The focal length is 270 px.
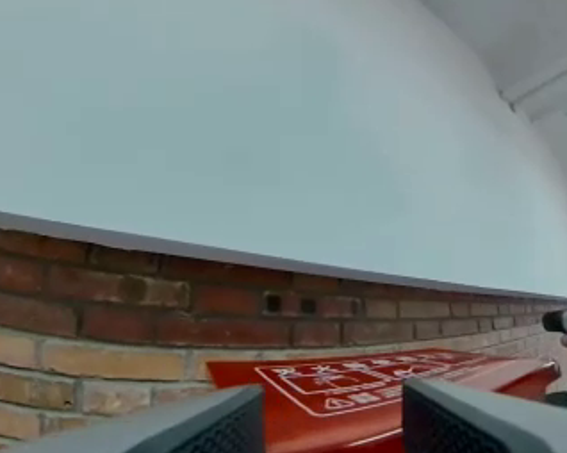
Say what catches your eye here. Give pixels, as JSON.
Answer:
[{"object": "box", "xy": [380, 391]}]

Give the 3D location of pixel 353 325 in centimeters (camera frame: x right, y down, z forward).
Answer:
(15.1, 22.0, 55.3)

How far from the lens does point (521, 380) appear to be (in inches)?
6.15

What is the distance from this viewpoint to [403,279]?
19.51 inches

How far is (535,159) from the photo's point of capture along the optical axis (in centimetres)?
141.5

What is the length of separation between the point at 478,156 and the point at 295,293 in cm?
88.1

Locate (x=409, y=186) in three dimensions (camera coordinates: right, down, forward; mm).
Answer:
(287, -98, 576)

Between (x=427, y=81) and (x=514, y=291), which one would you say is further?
(x=427, y=81)

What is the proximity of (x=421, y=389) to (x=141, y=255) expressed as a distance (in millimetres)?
462

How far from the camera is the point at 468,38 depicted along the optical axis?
1394mm

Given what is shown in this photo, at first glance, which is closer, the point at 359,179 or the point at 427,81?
the point at 359,179

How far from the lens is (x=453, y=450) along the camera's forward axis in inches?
2.33

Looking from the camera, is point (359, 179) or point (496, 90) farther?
point (496, 90)

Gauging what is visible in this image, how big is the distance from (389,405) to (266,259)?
0.28 meters

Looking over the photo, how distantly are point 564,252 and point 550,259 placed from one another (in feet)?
1.78

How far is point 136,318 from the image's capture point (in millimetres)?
406

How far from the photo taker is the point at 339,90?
57.6 centimetres

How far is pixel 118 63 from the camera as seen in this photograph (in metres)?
0.38
